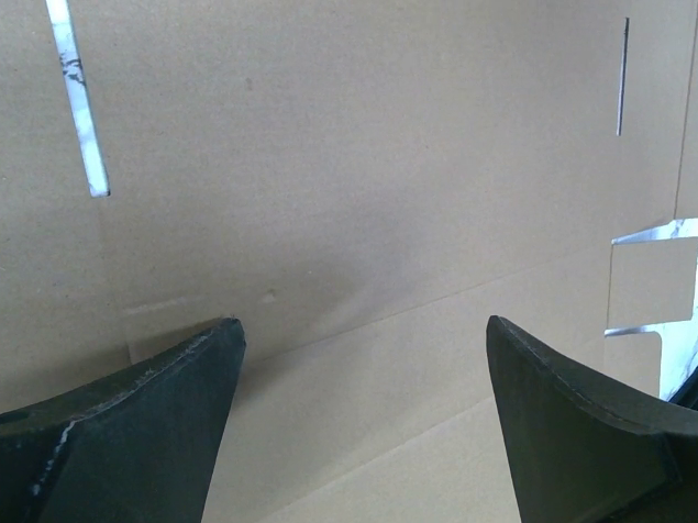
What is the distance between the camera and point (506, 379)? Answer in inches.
Estimated at 4.7 inches.
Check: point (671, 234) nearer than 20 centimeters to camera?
No.
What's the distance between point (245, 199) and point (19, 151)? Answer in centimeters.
Best guess: 5.7 centimeters.
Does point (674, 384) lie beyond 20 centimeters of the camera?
Yes.
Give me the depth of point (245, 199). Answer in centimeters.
Approximately 15.0 centimeters.
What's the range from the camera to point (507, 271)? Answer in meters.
I'd say 0.224 meters.
